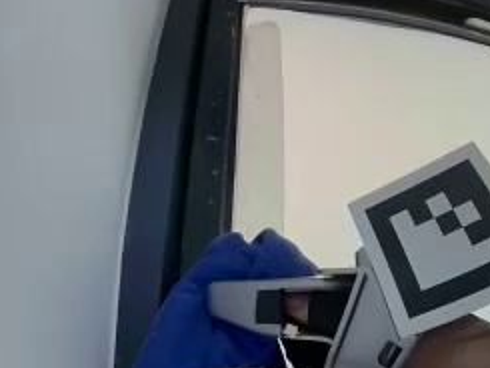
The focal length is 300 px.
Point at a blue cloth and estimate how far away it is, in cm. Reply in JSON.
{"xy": [189, 343], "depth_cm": 18.6}
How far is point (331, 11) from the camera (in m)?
0.409
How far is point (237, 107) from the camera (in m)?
0.334
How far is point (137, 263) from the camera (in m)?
0.230
